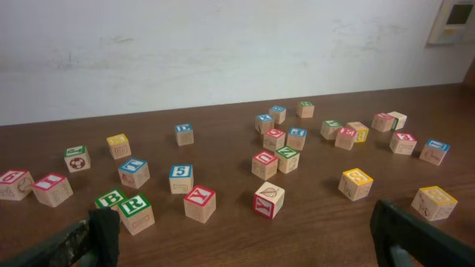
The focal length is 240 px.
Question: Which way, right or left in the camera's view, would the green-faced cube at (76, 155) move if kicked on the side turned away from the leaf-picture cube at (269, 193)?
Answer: Right.

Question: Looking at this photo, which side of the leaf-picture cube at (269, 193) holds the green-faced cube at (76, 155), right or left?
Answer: Left.

